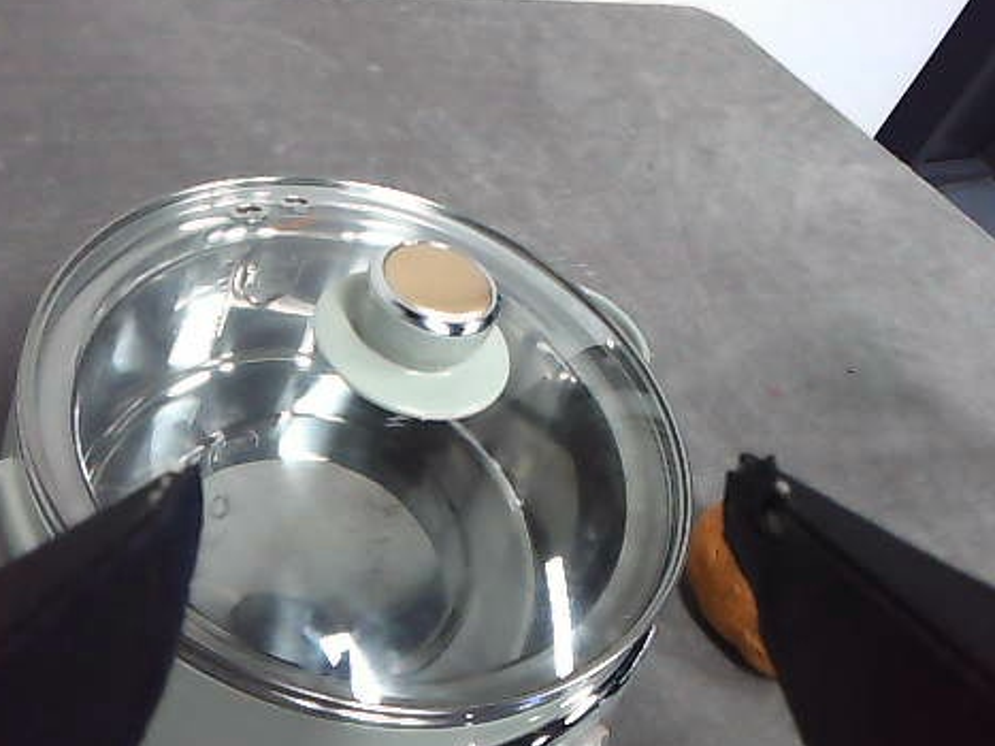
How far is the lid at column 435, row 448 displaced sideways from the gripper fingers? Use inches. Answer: Just about 0.6 inches to the left.
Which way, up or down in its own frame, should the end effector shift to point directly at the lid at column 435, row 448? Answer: The gripper should go down.
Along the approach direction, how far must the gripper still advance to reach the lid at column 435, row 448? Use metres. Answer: 0.279 metres along the approach axis.
